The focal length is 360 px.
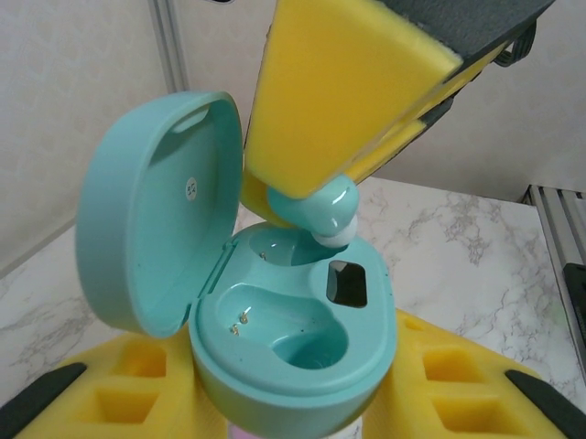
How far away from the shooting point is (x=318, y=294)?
0.233 feet

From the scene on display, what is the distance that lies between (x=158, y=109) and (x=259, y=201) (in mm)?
36

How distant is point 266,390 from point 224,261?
3.4cm

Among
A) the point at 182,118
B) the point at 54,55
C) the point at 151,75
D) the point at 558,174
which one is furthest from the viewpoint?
the point at 151,75

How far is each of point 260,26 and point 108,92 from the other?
0.983 ft

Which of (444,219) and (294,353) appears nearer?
(294,353)

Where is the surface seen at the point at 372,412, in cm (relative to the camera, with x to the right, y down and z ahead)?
(1.6, 3.7, 6.8)

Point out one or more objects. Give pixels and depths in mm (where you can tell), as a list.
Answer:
- teal earbud (316, 206): 74 mm
- charging case (293, 366)
- lid (146, 210): 63 mm

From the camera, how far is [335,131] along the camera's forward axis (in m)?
0.06

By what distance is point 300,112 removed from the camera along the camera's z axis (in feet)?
0.21

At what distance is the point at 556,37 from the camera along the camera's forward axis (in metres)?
0.52

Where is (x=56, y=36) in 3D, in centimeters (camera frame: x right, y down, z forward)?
(-34.3, -26.7, 51.5)

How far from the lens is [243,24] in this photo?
666 millimetres

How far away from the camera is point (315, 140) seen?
0.216 feet

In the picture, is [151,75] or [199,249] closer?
[199,249]

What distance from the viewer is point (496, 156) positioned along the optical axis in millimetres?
642

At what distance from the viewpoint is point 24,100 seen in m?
0.49
